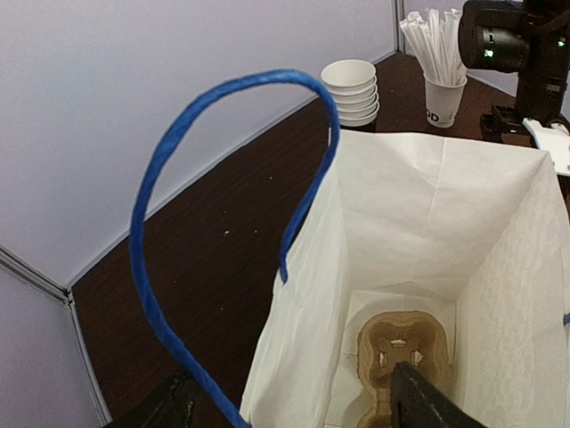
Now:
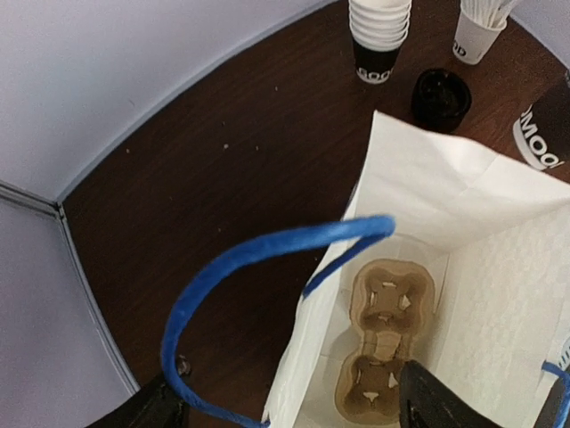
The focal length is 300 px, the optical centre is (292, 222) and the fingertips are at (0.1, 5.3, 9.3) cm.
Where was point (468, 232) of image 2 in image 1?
[463, 260]
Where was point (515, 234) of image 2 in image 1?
[505, 238]
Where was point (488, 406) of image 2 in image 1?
[524, 410]
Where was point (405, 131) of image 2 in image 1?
[359, 139]
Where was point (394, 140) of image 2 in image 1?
[353, 154]
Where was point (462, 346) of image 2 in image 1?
[484, 375]
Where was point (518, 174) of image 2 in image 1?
[473, 153]
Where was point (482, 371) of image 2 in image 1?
[508, 383]
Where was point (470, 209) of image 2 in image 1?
[451, 220]
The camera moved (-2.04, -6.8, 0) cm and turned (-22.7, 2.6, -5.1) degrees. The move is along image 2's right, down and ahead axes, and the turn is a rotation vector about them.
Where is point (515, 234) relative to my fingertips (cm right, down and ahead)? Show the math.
Match in image 1: (505, 238)
Lens distortion: significant, but it mostly cancels in the depth
Corrected for the turn = (505, 238) rotated by (22.7, -2.6, 5.1) degrees = (497, 136)
Parallax in y = 136 - 234 = -98 px
Pixels from centre = 136 - 222 = -86 px
Depth = (focal length · move down - pixels from centre · move ahead) / parallax = (300 · (-6.8) - (-86) · 0) / (-98) = (-2040 - 0) / (-98) = -2040 / (-98) = 20.8 cm
Right of the camera ≈ 19.0 cm
Down from the camera ≈ 1.0 cm
Offset = (right, down, depth) - fingertips = (19.0, 1.0, 20.8) - (0.1, 5.3, 9.3) = (18.9, -4.3, 11.5) cm
Would closing now pinch that exact spot? no
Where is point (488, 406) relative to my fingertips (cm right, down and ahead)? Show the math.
Match in image 1: (524, 410)
Lens distortion: significant, but it mostly cancels in the depth
Corrected for the turn = (524, 410) rotated by (22.7, -2.6, 5.1) degrees = (461, 284)
Parallax in y = 284 - 406 = -122 px
Pixels from centre = 284 - 222 = 62 px
Depth = (focal length · move down - pixels from centre · move ahead) / parallax = (300 · (-6.8) - 62 · 0) / (-122) = (-2040 - 0) / (-122) = -2040 / (-122) = 16.7 cm
Right of the camera ≈ 15.1 cm
Down from the camera ≈ 14.1 cm
Offset = (right, down, depth) - fingertips = (15.1, 14.1, 16.7) - (0.1, 5.3, 9.3) = (15.0, 8.8, 7.4) cm
Would closing now pinch that exact spot? no
